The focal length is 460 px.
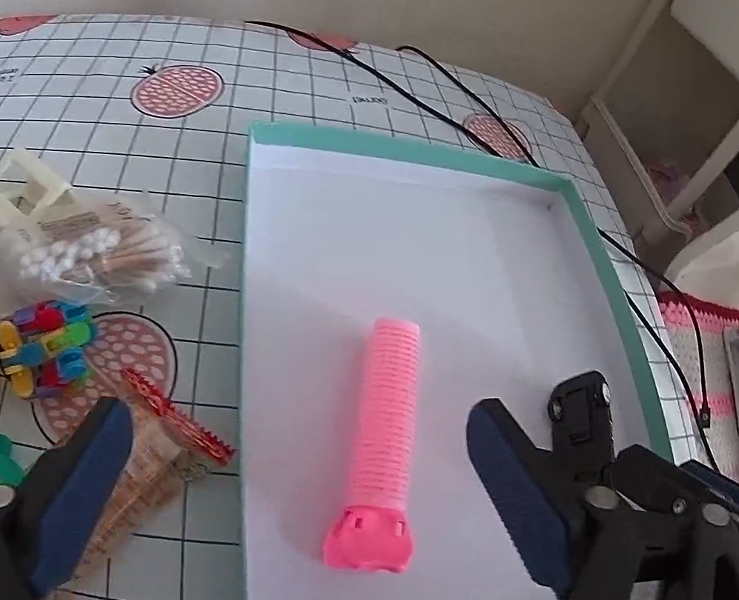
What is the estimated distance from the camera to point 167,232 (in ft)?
0.553

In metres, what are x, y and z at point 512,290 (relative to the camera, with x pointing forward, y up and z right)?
(0.264, 0.005, 0.086)

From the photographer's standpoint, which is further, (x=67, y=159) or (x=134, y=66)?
(x=134, y=66)

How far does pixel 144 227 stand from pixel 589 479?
228 millimetres

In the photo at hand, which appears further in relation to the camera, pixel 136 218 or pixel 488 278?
pixel 488 278

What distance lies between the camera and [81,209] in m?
0.175

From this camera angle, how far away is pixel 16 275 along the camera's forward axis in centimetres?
13.1

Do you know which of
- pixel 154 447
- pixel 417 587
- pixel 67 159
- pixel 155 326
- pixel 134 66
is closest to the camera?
pixel 154 447

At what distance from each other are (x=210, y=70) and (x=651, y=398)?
0.370 m

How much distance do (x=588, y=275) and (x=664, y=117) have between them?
41.0 cm

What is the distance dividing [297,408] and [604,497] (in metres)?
0.138

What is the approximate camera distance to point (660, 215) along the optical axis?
1.257 ft

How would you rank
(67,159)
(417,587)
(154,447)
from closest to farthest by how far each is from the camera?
(154,447) → (417,587) → (67,159)

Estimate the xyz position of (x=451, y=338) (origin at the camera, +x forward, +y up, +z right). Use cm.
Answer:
(23.2, -2.0, 4.3)

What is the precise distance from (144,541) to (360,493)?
0.280ft

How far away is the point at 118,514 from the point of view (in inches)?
5.00

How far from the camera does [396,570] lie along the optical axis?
0.451ft

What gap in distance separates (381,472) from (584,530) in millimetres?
100

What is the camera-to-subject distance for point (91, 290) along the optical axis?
148mm

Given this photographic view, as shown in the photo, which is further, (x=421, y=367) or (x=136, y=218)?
(x=421, y=367)

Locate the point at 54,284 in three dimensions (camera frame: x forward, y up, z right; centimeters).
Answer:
(13.8, 0.5, -11.5)

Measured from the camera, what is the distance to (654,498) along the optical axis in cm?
12.5

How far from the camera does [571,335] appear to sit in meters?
0.262
